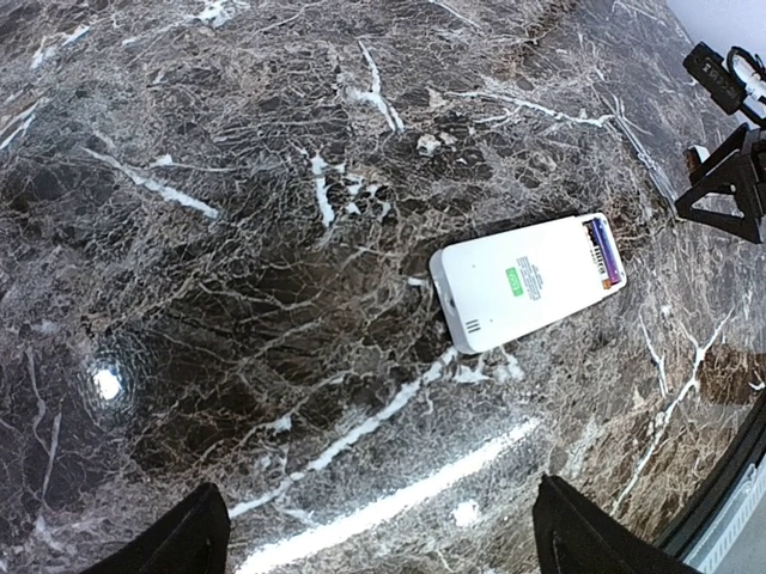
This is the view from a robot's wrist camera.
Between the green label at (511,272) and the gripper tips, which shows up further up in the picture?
The green label at (511,272)
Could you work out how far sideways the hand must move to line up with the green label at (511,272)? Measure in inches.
Right by 2.7 in
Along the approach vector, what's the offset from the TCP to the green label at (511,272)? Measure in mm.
Approximately 127 mm
